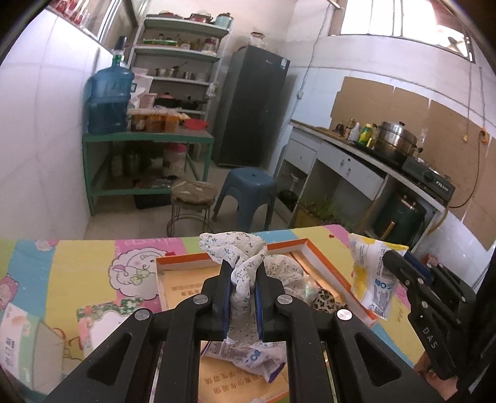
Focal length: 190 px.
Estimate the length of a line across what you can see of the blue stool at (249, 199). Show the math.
Physical span ≈ 35.3 cm
Opposite edges: (221, 189), (273, 208)
Span in pixels = √((273 − 221)² + (208 − 189)²) = 55 px
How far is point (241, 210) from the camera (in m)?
1.126
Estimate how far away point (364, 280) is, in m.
0.181
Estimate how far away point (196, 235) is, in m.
1.157
